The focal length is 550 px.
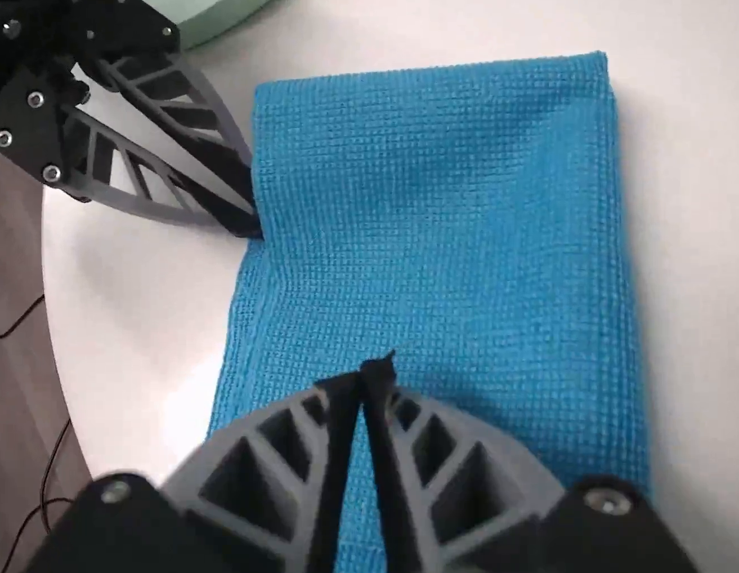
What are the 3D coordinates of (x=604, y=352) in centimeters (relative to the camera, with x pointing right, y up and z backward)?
(4.8, -1.4, -11.0)

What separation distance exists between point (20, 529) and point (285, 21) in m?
1.37

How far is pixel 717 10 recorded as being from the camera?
16.0 centimetres

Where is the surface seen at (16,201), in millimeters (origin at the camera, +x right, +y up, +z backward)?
(-1215, 279, -1757)

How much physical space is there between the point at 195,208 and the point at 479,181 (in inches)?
3.74

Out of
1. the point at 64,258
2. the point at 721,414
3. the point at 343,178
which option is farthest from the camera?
the point at 64,258

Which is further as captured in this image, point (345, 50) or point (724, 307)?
point (345, 50)

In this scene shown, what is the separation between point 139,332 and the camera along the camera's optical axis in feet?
0.65

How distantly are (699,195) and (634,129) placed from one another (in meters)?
0.03

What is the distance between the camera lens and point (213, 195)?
0.589 feet

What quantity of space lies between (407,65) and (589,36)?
0.07 m

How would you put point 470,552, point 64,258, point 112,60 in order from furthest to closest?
point 64,258
point 112,60
point 470,552

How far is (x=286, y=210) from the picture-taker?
0.514 feet

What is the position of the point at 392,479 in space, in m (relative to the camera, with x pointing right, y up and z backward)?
(0.004, -0.031, -0.087)

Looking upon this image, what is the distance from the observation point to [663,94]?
0.16 meters

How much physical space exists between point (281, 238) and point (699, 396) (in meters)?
0.12

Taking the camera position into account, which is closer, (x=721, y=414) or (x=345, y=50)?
(x=721, y=414)

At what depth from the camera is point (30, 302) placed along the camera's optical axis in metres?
1.49

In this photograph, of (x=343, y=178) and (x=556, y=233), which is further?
(x=343, y=178)

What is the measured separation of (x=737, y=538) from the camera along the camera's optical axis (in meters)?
0.11

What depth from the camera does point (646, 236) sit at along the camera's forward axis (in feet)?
0.46

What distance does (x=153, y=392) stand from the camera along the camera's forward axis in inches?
7.26
